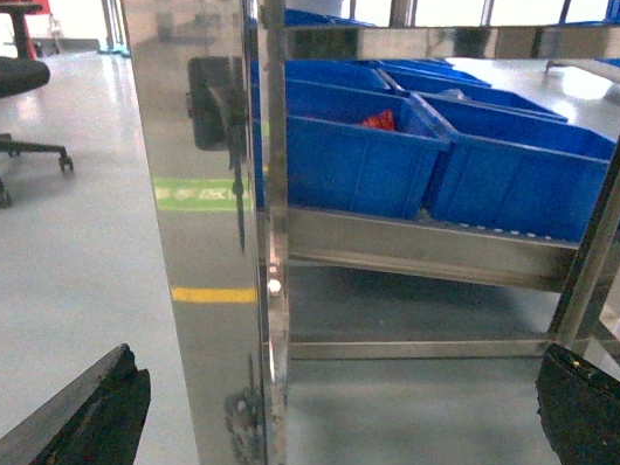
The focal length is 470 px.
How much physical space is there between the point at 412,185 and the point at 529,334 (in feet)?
1.358

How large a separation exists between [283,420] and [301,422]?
0.753 ft

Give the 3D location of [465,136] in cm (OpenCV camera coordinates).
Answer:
(26.6, -16.6, 82.7)

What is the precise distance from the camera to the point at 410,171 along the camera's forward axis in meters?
0.852

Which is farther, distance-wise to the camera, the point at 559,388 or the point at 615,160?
the point at 615,160

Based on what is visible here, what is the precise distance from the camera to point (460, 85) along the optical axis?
60.48 inches

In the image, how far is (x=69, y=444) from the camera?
69 mm

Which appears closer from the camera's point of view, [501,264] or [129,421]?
[129,421]

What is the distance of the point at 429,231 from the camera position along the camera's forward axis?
0.868 m

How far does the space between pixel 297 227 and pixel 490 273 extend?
0.390 m

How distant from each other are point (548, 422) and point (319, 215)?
2.454ft

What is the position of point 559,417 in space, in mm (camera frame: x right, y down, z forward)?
(49, 37, 92)

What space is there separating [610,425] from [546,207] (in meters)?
0.936

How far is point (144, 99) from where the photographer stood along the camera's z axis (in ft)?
0.512

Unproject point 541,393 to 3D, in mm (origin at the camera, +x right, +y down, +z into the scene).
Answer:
(49, 34, 99)

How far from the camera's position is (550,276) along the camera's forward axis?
0.925 meters

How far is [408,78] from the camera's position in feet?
4.893

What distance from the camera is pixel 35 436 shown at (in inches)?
2.69

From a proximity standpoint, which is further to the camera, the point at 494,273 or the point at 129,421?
the point at 494,273

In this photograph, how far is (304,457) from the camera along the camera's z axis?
75.6 cm

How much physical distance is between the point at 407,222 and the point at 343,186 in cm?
13.5
